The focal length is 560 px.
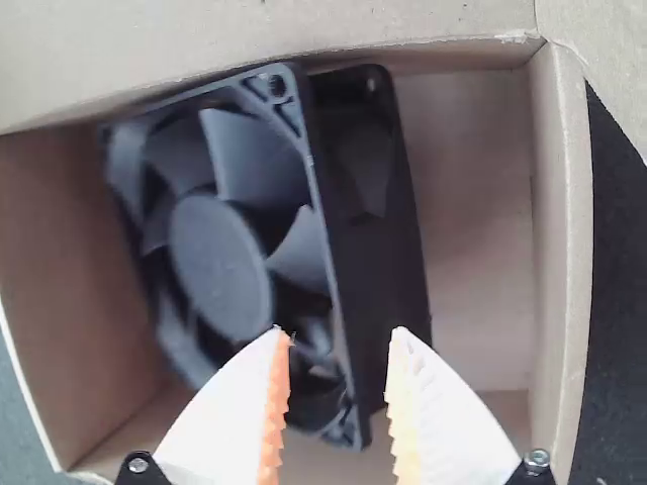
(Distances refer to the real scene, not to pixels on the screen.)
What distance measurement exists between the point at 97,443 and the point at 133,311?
2.41 inches

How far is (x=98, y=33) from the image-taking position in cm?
11.1

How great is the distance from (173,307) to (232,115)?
0.074 meters

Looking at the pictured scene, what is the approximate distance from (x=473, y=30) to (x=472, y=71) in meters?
0.092

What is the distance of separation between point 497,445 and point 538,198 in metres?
0.092

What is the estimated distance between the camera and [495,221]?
193 mm

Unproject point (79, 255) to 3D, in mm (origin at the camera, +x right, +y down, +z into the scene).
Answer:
(-93, 0, 186)

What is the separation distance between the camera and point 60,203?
177 mm

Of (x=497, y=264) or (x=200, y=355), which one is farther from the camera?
(x=497, y=264)

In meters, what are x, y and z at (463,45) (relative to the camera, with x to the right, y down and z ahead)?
(0.027, -0.043, 0.106)

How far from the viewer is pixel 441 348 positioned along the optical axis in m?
0.212

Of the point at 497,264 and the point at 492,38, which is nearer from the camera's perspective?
the point at 492,38

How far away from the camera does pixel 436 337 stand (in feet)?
0.694

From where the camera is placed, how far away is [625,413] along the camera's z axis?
196mm

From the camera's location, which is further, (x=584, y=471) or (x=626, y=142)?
(x=584, y=471)

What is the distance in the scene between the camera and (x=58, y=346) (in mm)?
169

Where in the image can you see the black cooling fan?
(254, 263)

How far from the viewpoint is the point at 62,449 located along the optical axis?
161 mm
